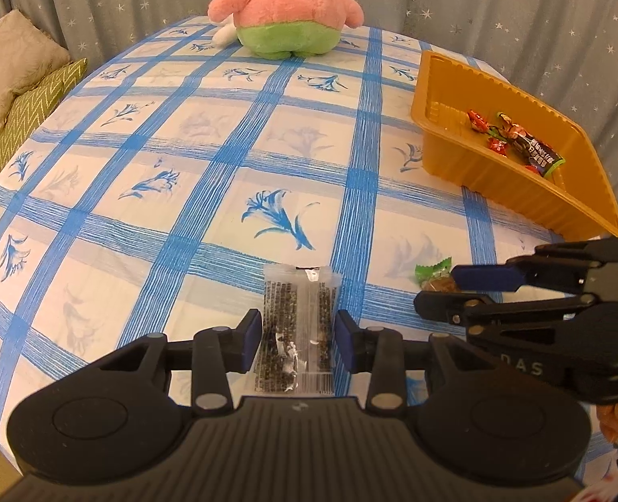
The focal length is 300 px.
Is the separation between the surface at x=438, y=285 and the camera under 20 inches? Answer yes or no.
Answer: Yes.
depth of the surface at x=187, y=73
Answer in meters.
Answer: 0.349 meters.
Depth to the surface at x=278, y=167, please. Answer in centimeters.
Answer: 25.6 centimeters.
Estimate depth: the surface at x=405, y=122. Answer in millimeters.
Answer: 315 millimeters.
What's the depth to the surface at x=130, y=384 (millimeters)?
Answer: 60 millimeters.
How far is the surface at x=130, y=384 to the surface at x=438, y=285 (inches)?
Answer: 7.3 inches.
